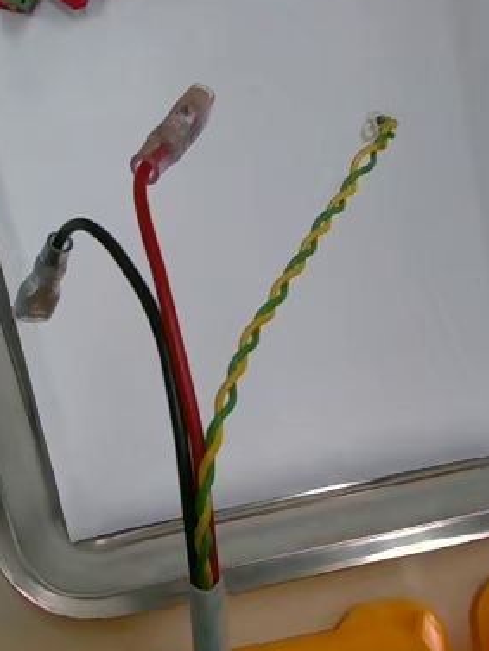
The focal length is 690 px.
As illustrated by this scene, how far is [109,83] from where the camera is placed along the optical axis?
25.8 cm

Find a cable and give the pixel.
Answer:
(171, 339)

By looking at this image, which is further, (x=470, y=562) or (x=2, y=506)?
(x=470, y=562)

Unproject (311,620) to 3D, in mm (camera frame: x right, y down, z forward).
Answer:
(30, 129, 289)

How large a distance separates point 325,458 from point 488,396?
0.071m

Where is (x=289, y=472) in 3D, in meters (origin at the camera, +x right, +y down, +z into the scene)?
(0.018, 0.061, 0.279)

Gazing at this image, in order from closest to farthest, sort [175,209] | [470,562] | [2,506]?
[2,506] → [175,209] → [470,562]

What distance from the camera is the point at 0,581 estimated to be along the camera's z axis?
0.915 feet

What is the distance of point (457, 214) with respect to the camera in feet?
0.895

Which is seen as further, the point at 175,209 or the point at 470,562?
the point at 470,562

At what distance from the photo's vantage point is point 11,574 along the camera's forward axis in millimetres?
246

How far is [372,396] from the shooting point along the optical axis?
0.913ft

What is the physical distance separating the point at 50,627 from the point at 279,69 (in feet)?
0.807

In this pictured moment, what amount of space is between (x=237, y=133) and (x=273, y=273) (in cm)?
5.4

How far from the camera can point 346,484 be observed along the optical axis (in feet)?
0.923

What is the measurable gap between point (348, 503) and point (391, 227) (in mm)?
112

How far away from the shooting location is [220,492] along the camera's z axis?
0.913 ft

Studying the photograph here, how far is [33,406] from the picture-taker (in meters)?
0.268
